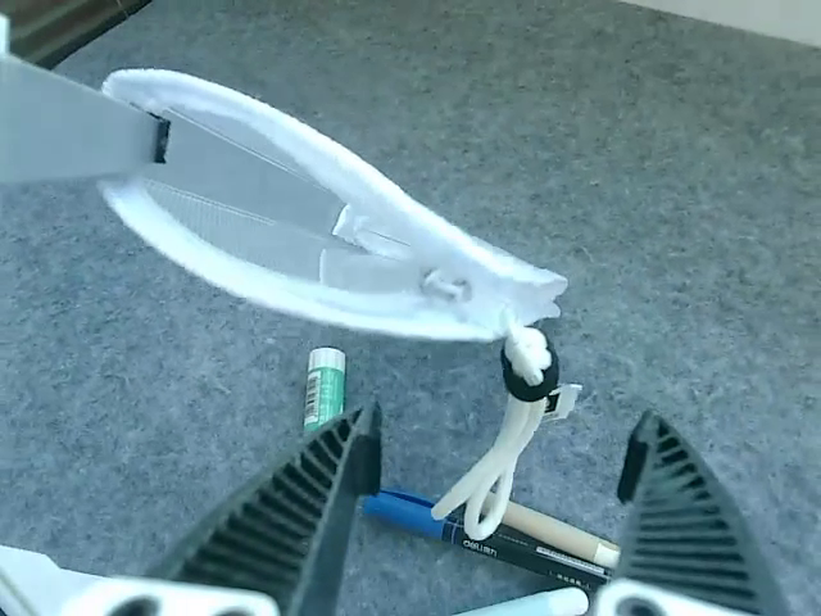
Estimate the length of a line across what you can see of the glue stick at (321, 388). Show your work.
Actual size ≈ 2.0 cm
Opposite edges: (305, 387), (344, 390)
Apparent size = sqrt((344 - 305)^2 + (390 - 387)^2) = 39 px
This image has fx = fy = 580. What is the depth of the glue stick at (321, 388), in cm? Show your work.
Depth = focal length * actual size / apparent size = 580 * 2.0 / 39 = 29.7 cm
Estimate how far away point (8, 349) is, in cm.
36.0
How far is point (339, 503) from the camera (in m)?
0.10
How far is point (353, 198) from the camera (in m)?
0.15
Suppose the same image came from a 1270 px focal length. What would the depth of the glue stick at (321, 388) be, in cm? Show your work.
Depth = focal length * actual size / apparent size = 1270 * 2.0 / 39 = 65.1 cm
